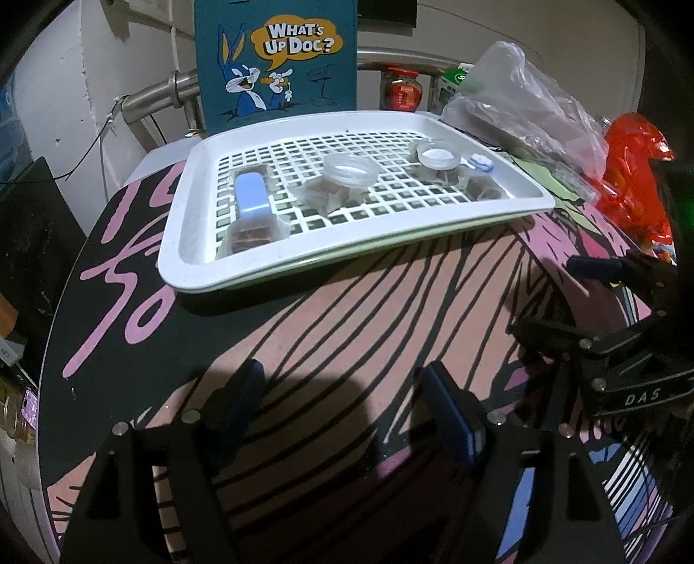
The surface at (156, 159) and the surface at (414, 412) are 501mm apart.
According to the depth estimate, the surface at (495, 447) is 57mm from the camera.
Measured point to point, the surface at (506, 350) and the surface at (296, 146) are 282mm apart.
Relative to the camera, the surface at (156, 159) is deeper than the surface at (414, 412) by 218mm.
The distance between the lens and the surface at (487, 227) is 197mm.
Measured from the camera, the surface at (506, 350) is 128mm away.
